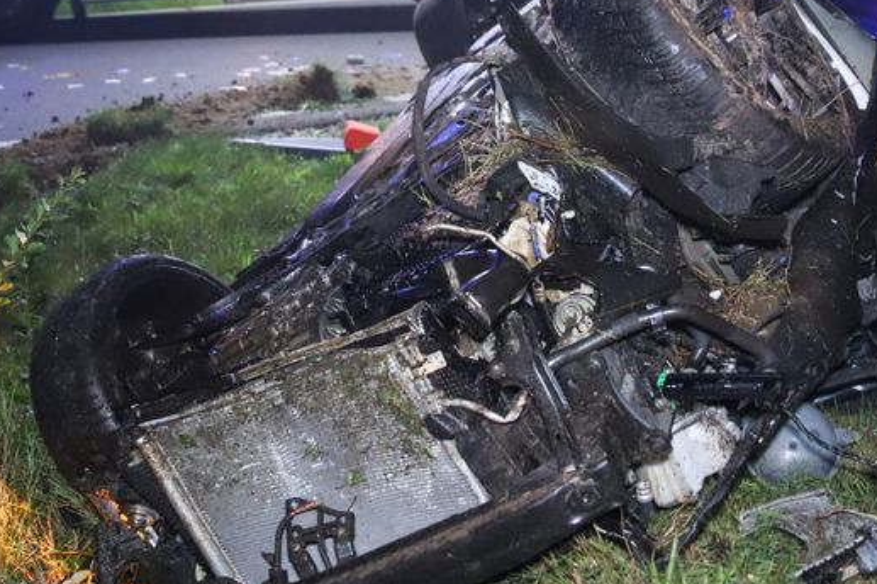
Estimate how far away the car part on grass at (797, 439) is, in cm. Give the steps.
Endpoints: (820, 409), (767, 482)
Real size ≈ 22.4 cm
Size in the image = √((820 − 767)² + (482 − 409)²) = 90 px
Focal length ≈ 1280 px
Depth = focal length × real size ÷ size in the image = 1280 × 22.4 ÷ 90 = 318.6 cm
